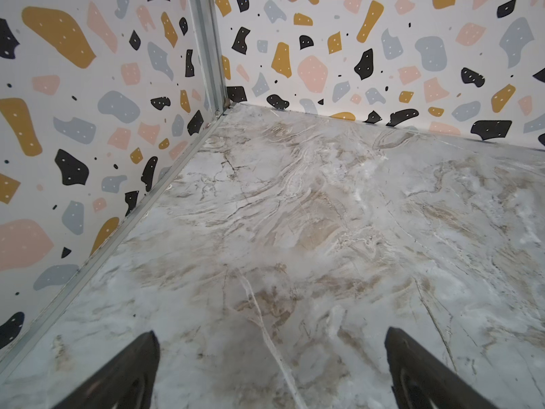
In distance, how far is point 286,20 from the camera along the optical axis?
0.401 meters

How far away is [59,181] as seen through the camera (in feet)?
0.864

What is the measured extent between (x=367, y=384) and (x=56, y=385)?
0.828 ft

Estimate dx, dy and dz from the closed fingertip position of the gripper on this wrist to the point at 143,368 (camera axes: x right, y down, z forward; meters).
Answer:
(-0.046, 0.001, -0.014)

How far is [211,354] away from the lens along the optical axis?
0.635 ft

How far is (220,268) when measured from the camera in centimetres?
24.6

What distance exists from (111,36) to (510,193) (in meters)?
0.558

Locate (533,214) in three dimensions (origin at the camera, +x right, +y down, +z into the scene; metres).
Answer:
(0.332, 0.012, 0.290)

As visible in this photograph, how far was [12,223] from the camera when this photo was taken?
0.751 feet

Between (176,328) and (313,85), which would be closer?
(176,328)

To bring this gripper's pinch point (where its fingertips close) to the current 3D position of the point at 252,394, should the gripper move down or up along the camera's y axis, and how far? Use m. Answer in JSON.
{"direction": "down", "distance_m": 0.086}

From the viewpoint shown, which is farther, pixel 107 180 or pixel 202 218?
pixel 107 180

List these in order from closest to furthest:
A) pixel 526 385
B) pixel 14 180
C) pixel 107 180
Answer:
1. pixel 526 385
2. pixel 14 180
3. pixel 107 180

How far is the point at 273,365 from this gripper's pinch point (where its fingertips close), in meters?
0.119

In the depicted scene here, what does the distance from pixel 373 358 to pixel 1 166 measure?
37.5cm

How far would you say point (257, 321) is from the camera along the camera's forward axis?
21.0cm

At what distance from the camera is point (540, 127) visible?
0.393 metres

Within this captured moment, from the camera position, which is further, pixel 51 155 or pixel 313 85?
pixel 313 85

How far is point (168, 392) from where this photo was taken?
0.177 metres

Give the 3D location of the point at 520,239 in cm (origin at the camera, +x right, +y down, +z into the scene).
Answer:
(29.1, 3.8, 26.5)

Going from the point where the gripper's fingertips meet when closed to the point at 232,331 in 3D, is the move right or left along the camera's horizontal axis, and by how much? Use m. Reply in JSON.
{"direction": "left", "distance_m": 0.037}

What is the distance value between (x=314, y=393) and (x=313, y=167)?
0.863 ft

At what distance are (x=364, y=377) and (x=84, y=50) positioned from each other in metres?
0.421

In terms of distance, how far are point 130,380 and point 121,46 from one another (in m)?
0.372

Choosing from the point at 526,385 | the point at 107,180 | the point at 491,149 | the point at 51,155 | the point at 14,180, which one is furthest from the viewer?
the point at 491,149

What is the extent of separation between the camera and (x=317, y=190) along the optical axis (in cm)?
32.2

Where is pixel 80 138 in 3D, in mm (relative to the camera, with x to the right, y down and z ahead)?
(-229, -74, 278)
